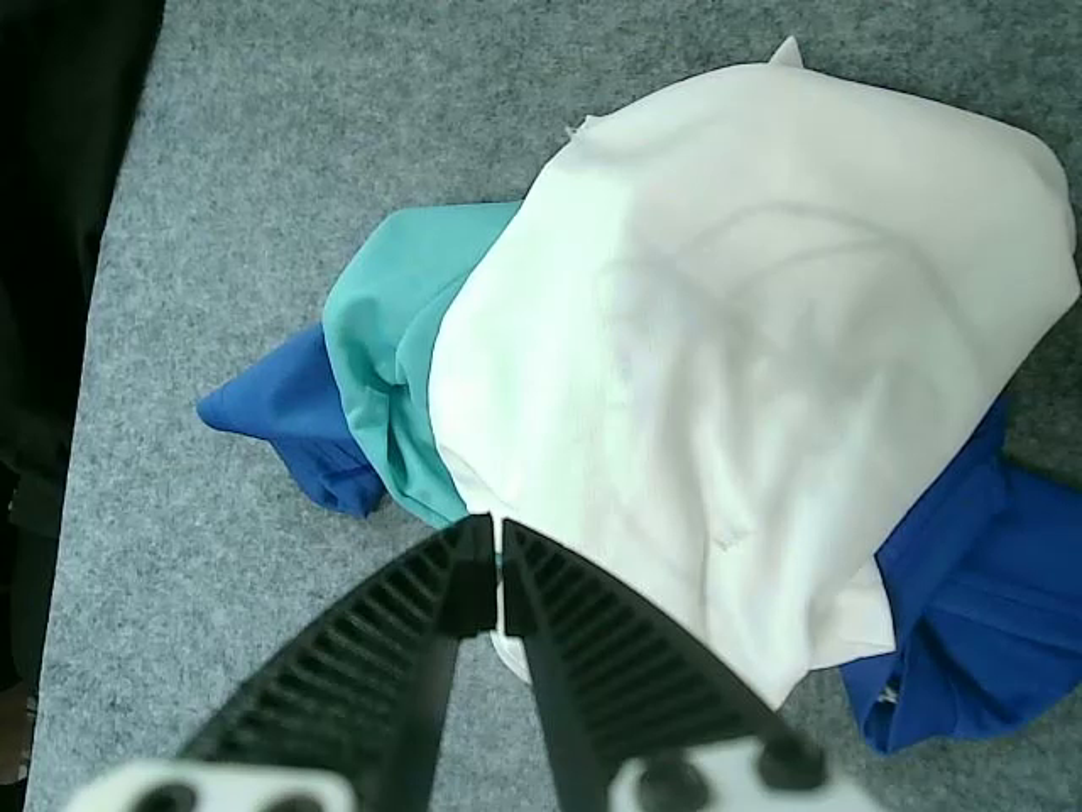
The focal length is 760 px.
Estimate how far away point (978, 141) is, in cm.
22.9
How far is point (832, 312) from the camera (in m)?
0.23
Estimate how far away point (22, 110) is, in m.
0.41
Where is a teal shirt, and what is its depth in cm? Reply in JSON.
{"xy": [384, 308], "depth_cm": 27.9}
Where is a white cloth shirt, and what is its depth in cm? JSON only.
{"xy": [749, 312], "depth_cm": 23.4}
